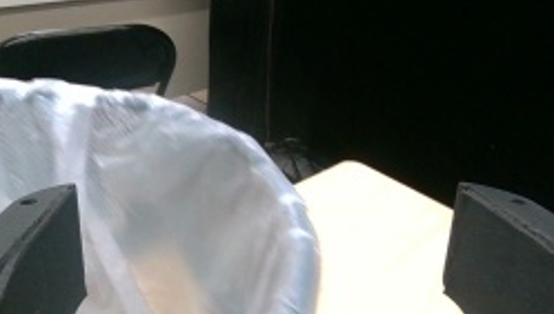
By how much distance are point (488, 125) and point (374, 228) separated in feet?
2.49

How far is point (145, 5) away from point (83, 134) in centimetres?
143.7

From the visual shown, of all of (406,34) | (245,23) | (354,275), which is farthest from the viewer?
(245,23)

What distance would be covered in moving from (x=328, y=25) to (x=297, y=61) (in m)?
0.18

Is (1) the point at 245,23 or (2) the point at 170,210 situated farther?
(1) the point at 245,23

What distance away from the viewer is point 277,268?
0.17 metres

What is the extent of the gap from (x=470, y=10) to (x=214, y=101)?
0.77 meters

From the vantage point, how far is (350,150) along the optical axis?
1.61 metres

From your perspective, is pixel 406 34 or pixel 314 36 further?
pixel 314 36

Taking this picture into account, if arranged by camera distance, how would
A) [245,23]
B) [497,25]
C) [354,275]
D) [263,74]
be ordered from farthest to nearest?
[263,74] > [245,23] > [497,25] > [354,275]

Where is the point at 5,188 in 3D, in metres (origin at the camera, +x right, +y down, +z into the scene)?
(-0.148, 0.017, 0.246)

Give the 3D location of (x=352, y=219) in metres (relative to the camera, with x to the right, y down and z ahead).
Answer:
(0.097, 0.083, 0.649)

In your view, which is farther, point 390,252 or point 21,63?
point 21,63

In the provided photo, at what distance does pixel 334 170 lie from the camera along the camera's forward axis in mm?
755

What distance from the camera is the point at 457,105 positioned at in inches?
51.78

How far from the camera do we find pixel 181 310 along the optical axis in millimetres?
272

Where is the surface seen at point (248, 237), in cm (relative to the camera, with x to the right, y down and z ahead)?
(-1.4, 3.6, 21.8)

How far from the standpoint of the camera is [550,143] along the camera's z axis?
1.17 m

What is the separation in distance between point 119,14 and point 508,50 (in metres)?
1.09

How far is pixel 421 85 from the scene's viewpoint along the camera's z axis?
54.02 inches

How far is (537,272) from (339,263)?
50.0 cm

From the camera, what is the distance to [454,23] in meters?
1.27

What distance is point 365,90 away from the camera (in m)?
1.50
